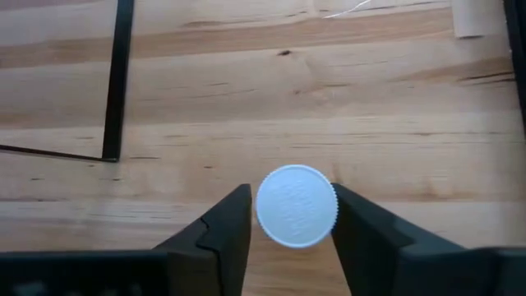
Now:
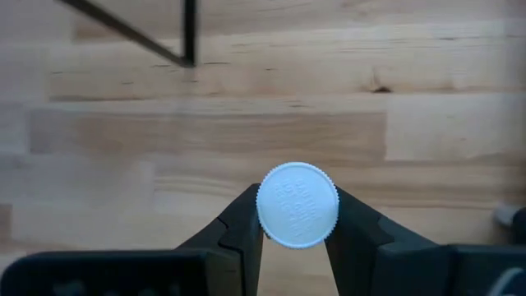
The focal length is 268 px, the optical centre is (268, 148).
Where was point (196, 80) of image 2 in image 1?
[118, 178]
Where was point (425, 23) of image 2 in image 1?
[392, 115]
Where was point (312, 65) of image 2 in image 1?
[259, 163]
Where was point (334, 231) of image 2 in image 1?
on the gripper
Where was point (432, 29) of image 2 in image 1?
[402, 122]
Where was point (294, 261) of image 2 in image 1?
out of view
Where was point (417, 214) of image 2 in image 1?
out of view
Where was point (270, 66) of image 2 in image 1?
[209, 163]
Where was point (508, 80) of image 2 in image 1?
[501, 187]
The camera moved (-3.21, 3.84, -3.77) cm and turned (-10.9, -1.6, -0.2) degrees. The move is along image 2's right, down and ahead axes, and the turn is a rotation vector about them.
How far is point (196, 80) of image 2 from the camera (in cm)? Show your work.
In image 1: (118, 178)
Lens distortion: small
With the camera's turn undone = (118, 178) rotated by (10.9, 1.6, 0.2) degrees = (128, 126)
Disparity in x = 128 - 196 = -68 px
Pixels from centre = 128 - 268 = -140 px
Depth = (focal length * move right - pixels from centre * move ahead) / disparity = (268 * (-3.21) - (-140) * (-3.77)) / (-68) = (-860.28 - 527.8) / (-68) = -1388.08 / (-68) = 20.4 cm
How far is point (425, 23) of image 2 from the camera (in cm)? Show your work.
In image 1: (392, 115)
Lens distortion: small
With the camera's turn undone = (392, 115) rotated by (10.9, 1.6, 0.2) degrees = (407, 61)
Disparity in y = 61 - 23 = 38 px
Pixels from centre = 61 - 148 = -87 px
Depth = (focal length * move down - pixels from centre * move ahead) / disparity = (268 * 3.84 - (-87) * (-3.77)) / 38 = (1029.12 - 327.99) / 38 = 701.13 / 38 = 18.5 cm
